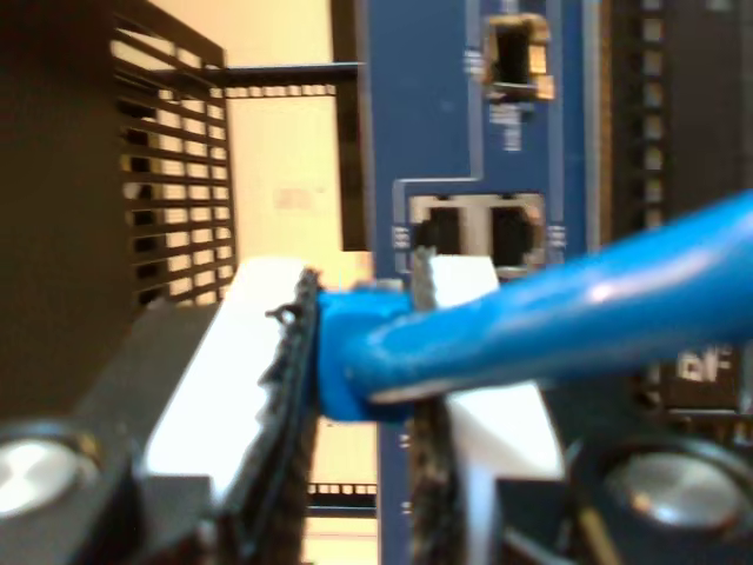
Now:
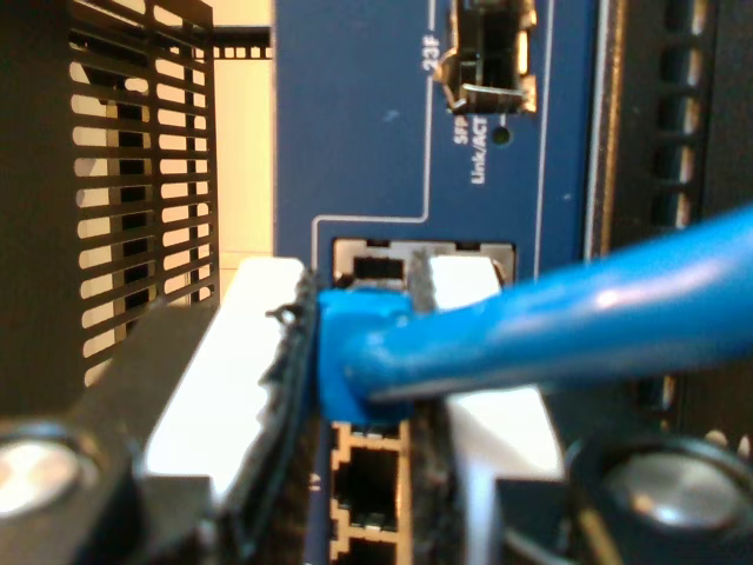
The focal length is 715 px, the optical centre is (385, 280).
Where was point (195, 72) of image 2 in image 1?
[212, 107]
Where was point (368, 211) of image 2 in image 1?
[435, 174]
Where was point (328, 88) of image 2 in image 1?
[405, 89]
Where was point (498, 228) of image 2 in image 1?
[530, 182]
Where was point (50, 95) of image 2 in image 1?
[103, 127]
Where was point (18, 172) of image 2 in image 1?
[81, 193]
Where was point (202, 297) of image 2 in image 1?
hidden
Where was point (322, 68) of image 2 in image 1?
[400, 75]
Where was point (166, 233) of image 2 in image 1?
[193, 253]
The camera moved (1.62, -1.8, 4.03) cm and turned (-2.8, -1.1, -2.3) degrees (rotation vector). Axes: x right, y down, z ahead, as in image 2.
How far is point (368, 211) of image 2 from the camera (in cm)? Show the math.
Same point in image 1: (435, 174)
Lens distortion: small
With the camera's turn undone = (435, 174) rotated by (2.8, 1.1, 2.3) degrees = (454, 140)
Parallax in x = 454 - 368 = 86 px
Pixels from centre = 454 - 385 = 69 px
Depth = (focal length · move right - pixels from centre · move ahead) / parallax = (715 · 1.62 - 69 · 4.03) / 86 = (1158.3 - 278.07) / 86 = 880.23 / 86 = 10.2 cm
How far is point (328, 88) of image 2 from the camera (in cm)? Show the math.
Same point in image 1: (405, 89)
Lens distortion: small
With the camera's turn undone = (405, 89) rotated by (2.8, 1.1, 2.3) degrees = (428, 52)
Parallax in x = 428 - 328 = 100 px
Pixels from centre = 428 - 385 = 43 px
Depth = (focal length · move right - pixels from centre · move ahead) / parallax = (715 · 1.62 - 43 · 4.03) / 100 = (1158.3 - 173.29) / 100 = 985.01 / 100 = 9.9 cm
